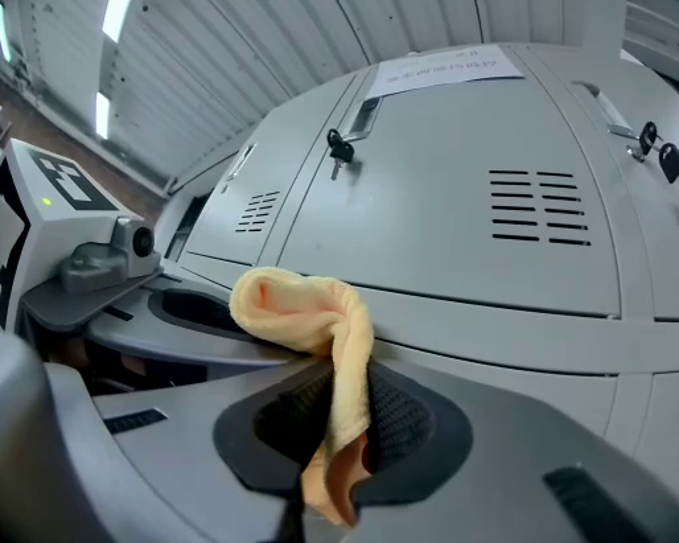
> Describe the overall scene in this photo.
A gray gripper with dark pads holds a soft yellowish cloth in front of gray metal lockers with vents and keys in their locks. A paper sign is attached to the top of a locker, and a white device with a black-and-white marker is at the left. Above is a ribbed ceiling with bright strip lights.
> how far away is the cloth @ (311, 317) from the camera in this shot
Looking through the camera, the cloth @ (311, 317) is about 9.6 centimeters away.
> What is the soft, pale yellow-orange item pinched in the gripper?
It is a fuzzy piece of cloth, like a small towel.
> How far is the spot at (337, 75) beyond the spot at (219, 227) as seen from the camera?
The distance from the camera to the spot at (337, 75) exceeds that to the spot at (219, 227) by 82.1 centimeters.
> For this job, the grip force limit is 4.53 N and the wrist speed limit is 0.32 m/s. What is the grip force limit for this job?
4.53 N
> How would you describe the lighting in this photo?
The room is lit by bright white strip lights overhead, giving a cool, fairly even light.
